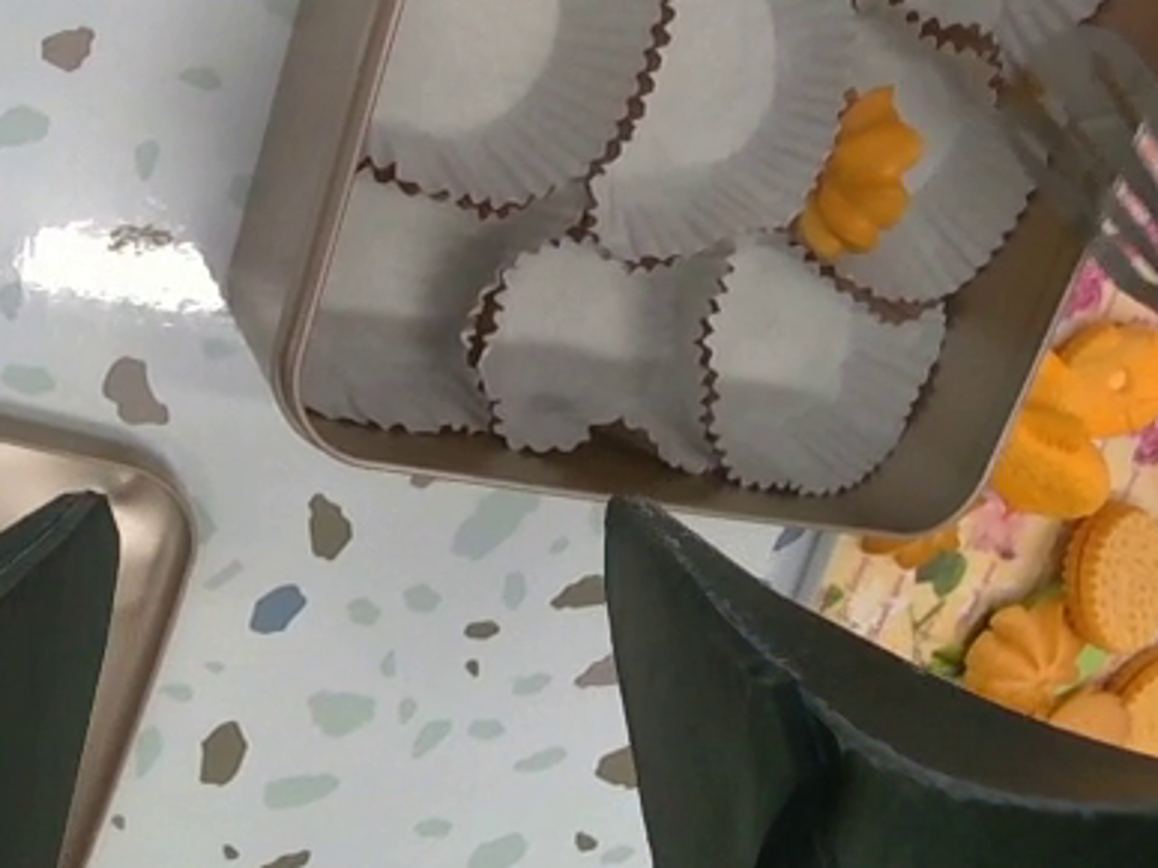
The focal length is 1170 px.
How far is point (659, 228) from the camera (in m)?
0.28
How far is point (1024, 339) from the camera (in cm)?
28.5
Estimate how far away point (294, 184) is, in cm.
23.5
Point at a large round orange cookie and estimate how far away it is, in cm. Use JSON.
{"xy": [1123, 570], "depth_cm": 37.3}
